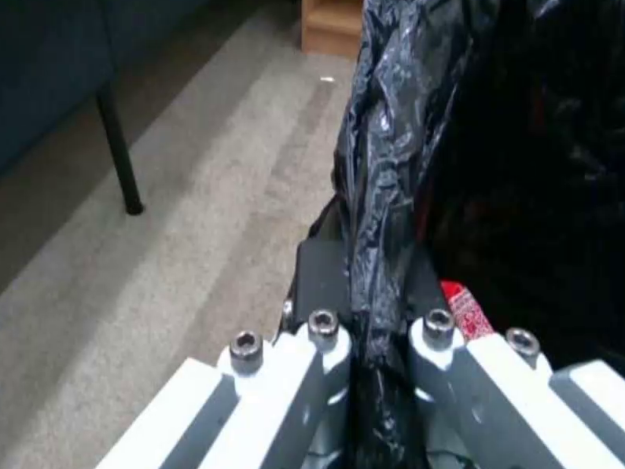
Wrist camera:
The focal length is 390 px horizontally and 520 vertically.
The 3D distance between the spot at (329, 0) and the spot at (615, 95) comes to 1132 mm.
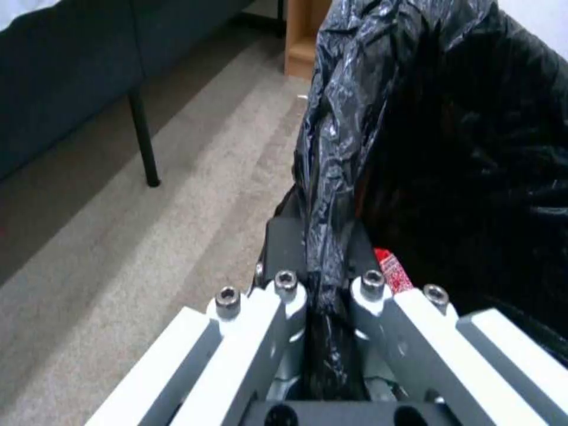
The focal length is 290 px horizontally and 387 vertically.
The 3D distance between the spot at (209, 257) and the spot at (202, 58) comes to 808 mm.
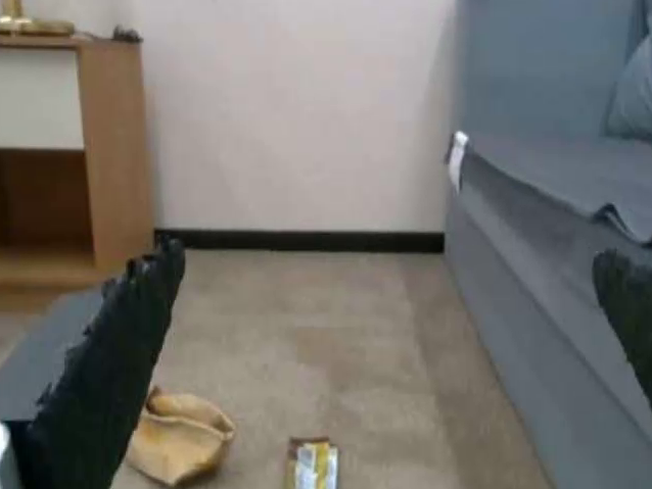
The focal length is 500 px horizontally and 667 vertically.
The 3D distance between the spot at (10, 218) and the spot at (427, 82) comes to 1174 mm.
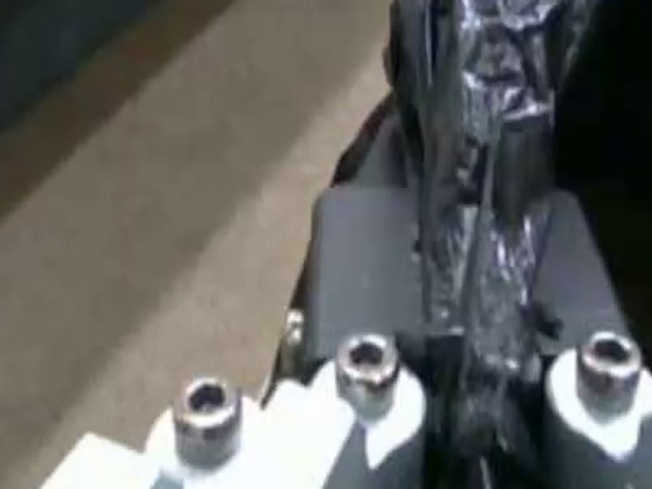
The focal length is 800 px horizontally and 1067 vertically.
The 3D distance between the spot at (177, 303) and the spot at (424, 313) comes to 578 mm.
